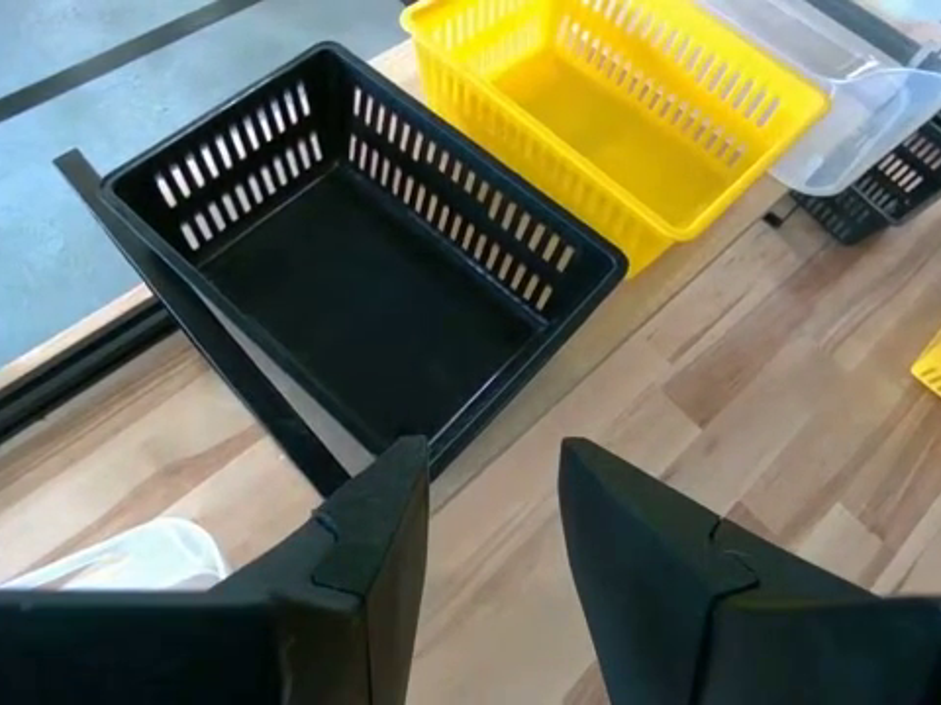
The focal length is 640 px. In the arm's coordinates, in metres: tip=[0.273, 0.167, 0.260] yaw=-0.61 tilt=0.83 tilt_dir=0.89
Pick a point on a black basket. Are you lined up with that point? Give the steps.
Black basket: at (346, 255)
Where the gripper would land if lowered vertically: (427, 620)
Error right in the picture: about -0.046 m
Error up in the picture: about 0.136 m
Picture right, in the arm's axes = (cos(yaw), sin(yaw)) = (cos(-0.61), sin(-0.61)) = (0.820, -0.573)
Picture up, in the arm's axes = (-sin(yaw), cos(yaw)) = (0.573, 0.820)
Move = error right * picture right + error up * picture up = -0.046 * (0.820, -0.573) + 0.136 * (0.573, 0.820) = (0.040, 0.138) m
New position = tip + move = (0.273, 0.167) + (0.040, 0.138) = (0.313, 0.305) m
Distance to move = sqrt(0.040^2 + 0.138^2) = 0.144 m
Lined up (within 0.02 m)? 0.144 >= 0.02, so no
